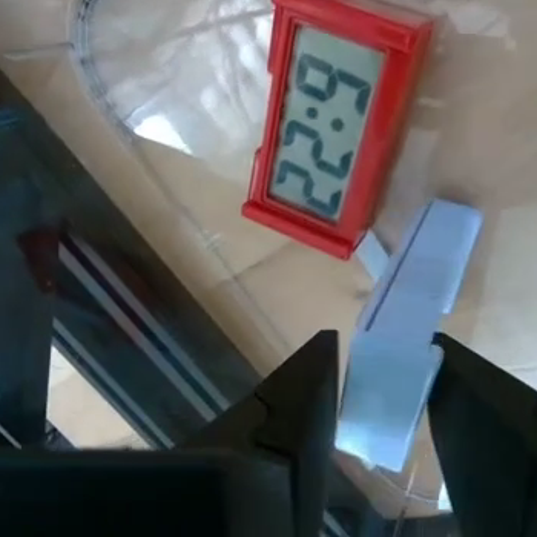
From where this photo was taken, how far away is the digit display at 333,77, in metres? 0.119 m
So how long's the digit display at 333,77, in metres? 0.046 m
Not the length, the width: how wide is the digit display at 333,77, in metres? 0.021 m
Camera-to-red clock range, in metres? 0.113 m
